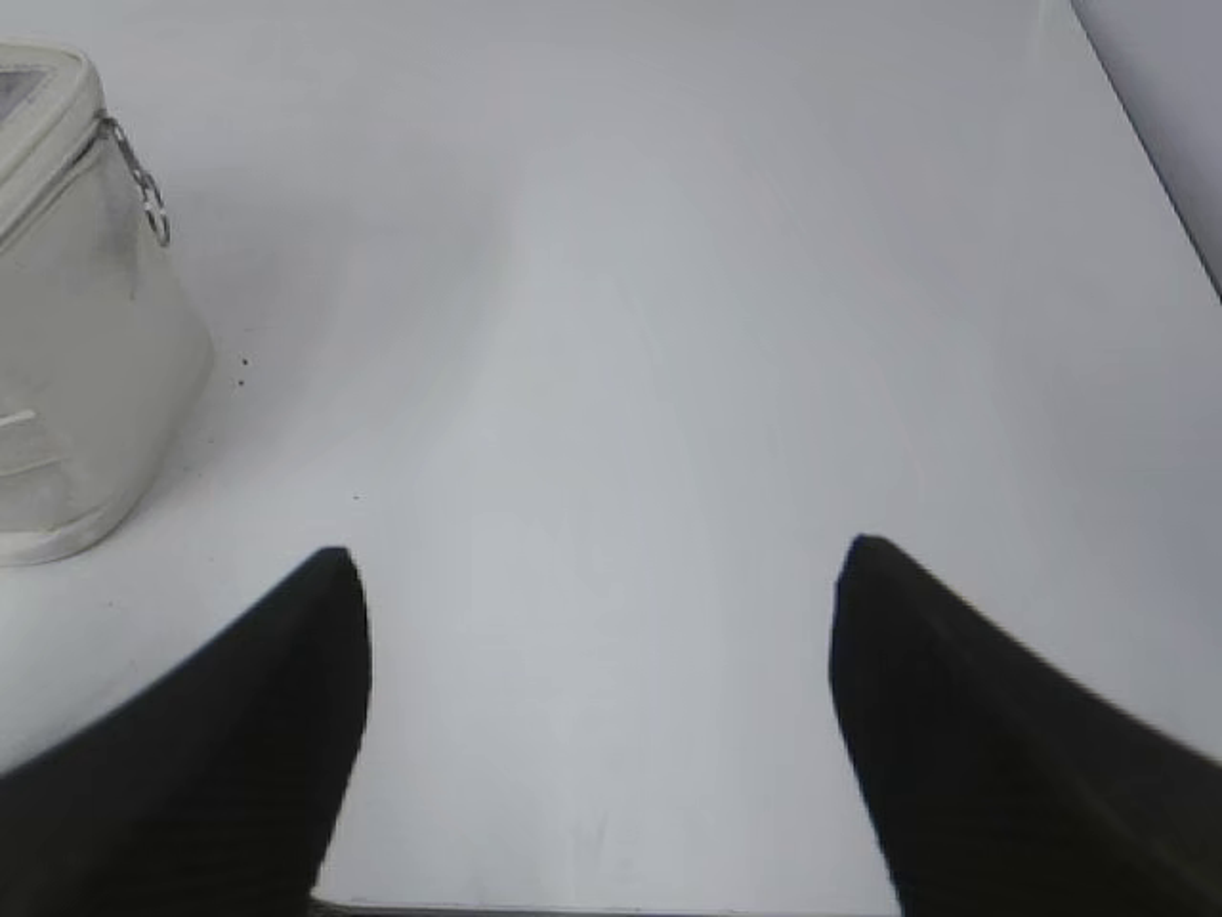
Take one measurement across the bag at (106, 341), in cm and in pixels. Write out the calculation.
Physical size ≈ 16.0 cm
Edges: (106, 111), (106, 535)
Apparent size = 535 - 111 = 424 px
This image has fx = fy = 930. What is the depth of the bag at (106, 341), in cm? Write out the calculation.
Depth = focal length · physical size / apparent size = 930 · 16.0 / 424 = 35.1 cm
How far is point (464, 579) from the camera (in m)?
0.36
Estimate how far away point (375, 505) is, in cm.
37.7
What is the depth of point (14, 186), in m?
0.30
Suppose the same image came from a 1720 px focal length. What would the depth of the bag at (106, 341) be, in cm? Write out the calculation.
Depth = focal length · physical size / apparent size = 1720 · 16.0 / 424 = 64.9 cm
